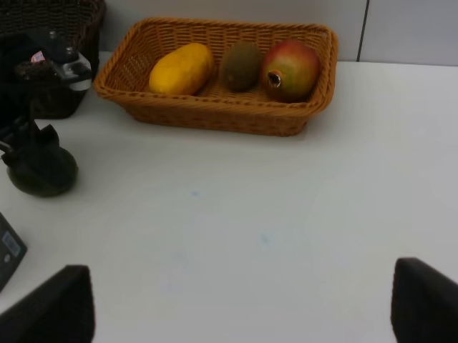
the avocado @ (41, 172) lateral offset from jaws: left 204 mm
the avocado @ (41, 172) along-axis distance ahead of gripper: 338 mm
